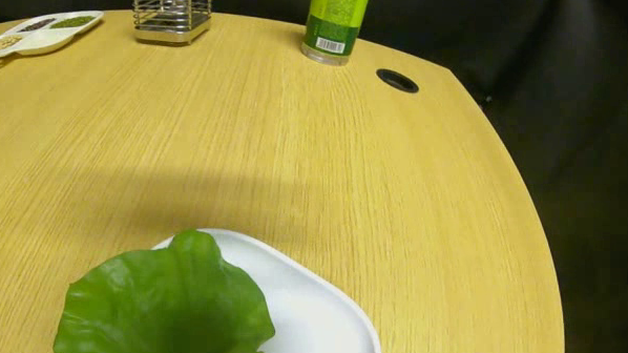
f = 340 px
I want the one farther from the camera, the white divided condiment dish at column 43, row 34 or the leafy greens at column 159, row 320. the white divided condiment dish
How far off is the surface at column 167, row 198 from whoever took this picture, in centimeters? roughly 21.0 cm
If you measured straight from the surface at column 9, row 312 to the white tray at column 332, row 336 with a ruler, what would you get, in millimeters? roughly 185 mm
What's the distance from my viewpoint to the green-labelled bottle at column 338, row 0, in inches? roughly 13.2 in
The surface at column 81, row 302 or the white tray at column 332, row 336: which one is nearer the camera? the surface at column 81, row 302
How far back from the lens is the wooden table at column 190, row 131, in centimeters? roughly 26.1 cm
